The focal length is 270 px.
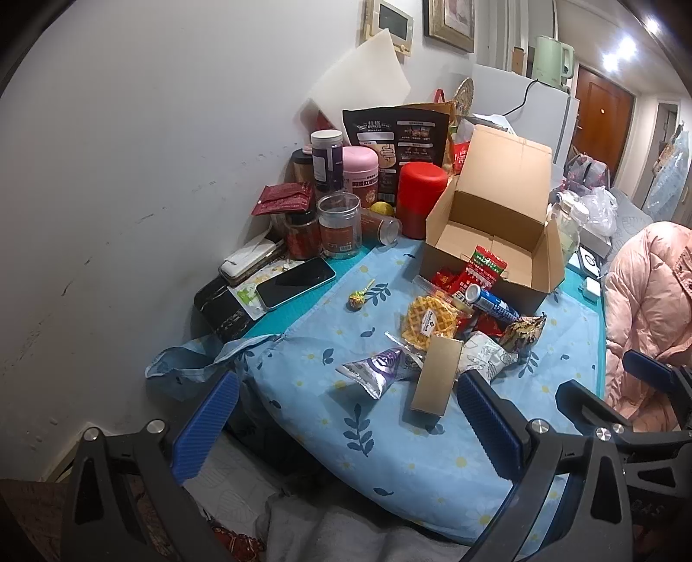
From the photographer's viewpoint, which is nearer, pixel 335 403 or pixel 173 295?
pixel 335 403

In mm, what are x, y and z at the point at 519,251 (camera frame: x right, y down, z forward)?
(417, -96, 526)

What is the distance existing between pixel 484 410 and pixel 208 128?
0.518 m

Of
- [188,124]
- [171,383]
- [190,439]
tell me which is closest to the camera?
[190,439]

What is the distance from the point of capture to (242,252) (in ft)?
1.709

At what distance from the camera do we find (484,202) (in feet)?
1.711

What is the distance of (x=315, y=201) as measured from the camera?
0.499 metres

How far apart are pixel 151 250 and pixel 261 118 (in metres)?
0.326

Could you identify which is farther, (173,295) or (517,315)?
(173,295)

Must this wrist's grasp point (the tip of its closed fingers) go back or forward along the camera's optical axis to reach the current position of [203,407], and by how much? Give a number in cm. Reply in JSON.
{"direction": "back", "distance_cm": 5.5}

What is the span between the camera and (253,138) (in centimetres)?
43.6

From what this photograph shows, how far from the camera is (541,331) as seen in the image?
32.6 cm

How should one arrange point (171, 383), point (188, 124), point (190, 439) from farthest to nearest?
point (171, 383) > point (188, 124) > point (190, 439)

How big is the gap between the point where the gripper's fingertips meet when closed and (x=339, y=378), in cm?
24.4

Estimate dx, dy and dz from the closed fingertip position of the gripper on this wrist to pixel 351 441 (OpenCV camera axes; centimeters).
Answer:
(0.9, 15.2, 16.4)

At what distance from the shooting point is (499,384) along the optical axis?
13.09 inches

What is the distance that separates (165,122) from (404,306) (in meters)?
0.515

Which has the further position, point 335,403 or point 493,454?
point 335,403

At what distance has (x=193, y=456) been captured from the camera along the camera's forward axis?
0.063 m

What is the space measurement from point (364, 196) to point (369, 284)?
0.224 metres

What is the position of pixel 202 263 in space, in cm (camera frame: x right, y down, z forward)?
(-29.0, -5.7, 48.5)

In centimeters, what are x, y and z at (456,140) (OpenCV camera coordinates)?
(35.7, -48.4, 69.3)

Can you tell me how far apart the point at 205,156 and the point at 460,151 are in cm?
67.9

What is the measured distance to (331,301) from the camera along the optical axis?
0.452 meters

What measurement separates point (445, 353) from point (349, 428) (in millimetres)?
154

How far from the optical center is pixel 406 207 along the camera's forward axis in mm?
521

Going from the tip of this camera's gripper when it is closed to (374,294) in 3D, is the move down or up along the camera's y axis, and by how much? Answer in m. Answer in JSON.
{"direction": "up", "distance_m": 0.030}
